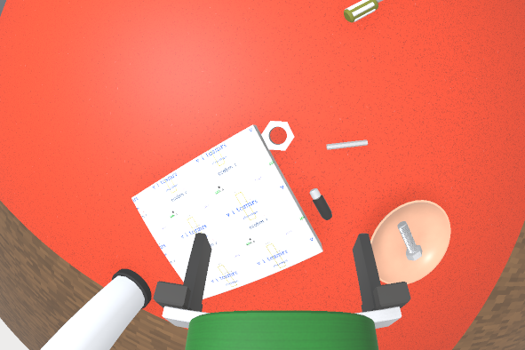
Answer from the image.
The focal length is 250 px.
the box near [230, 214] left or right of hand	Left.
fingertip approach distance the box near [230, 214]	13.7 cm.
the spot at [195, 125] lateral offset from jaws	12.9 cm left.
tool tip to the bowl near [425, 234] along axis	12.1 cm.
